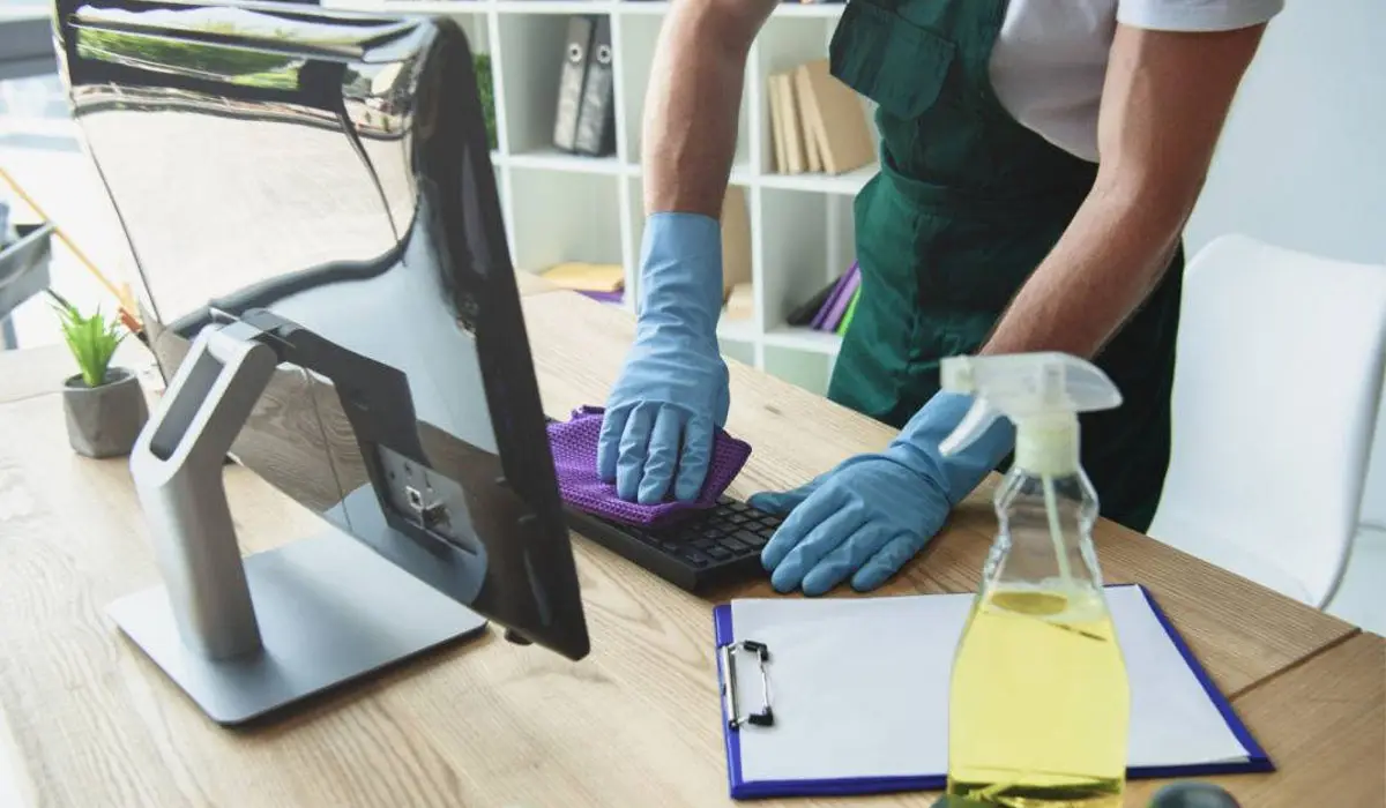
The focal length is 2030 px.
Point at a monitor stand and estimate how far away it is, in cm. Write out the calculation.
Position in the image: (265, 592)
Endpoints: (162, 401), (332, 686)
Span in pixels = √((332 − 162)² + (686 − 401)²) = 332 px
Actual span ≈ 22.1 cm
Depth = focal length × actual span / span in pixels = 2030 × 22.1 / 332 = 135.1 cm
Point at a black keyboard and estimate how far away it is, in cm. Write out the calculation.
Position in the image: (688, 544)
Endpoints: (569, 526), (761, 546)
Span in pixels = √((761 − 569)² + (546 − 526)²) = 193 px
Actual span ≈ 14.0 cm
Depth = focal length × actual span / span in pixels = 2030 × 14.0 / 193 = 147.3 cm
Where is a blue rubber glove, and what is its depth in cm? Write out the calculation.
Position in the image: (670, 366)
Endpoints: (650, 502), (692, 214)
Span in pixels = √((692 − 650)² + (502 − 214)²) = 291 px
Actual span ≈ 24.1 cm
Depth = focal length × actual span / span in pixels = 2030 × 24.1 / 291 = 168.1 cm
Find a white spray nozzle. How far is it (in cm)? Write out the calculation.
Position in the image: (1028, 402)
Endpoints: (943, 388), (1118, 405)
Span in pixels = √((1118 − 943)² + (405 − 388)²) = 176 px
Actual span ≈ 9.2 cm
Depth = focal length × actual span / span in pixels = 2030 × 9.2 / 176 = 106.1 cm
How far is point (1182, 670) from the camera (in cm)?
131.8
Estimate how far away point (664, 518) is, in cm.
149.9
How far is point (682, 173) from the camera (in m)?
1.87
